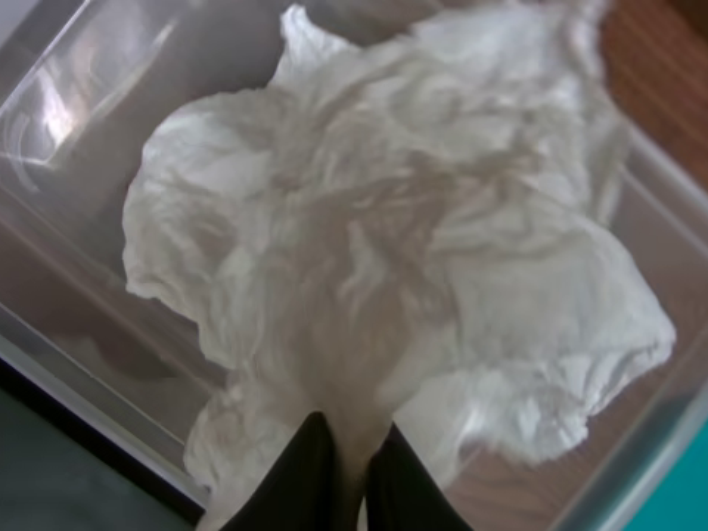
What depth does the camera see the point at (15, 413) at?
247 mm

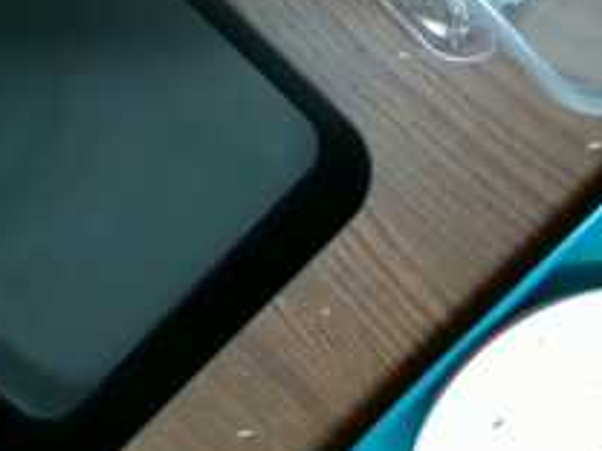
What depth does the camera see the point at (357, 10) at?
359 mm

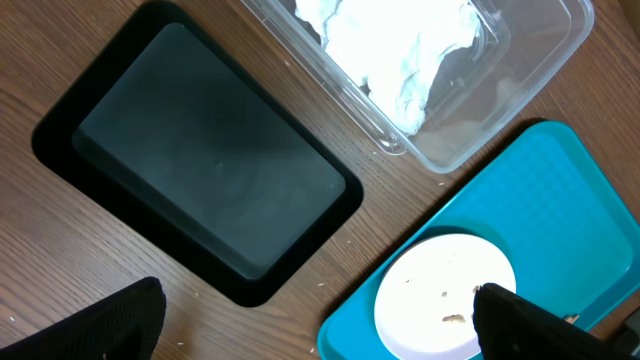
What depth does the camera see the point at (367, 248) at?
394 mm

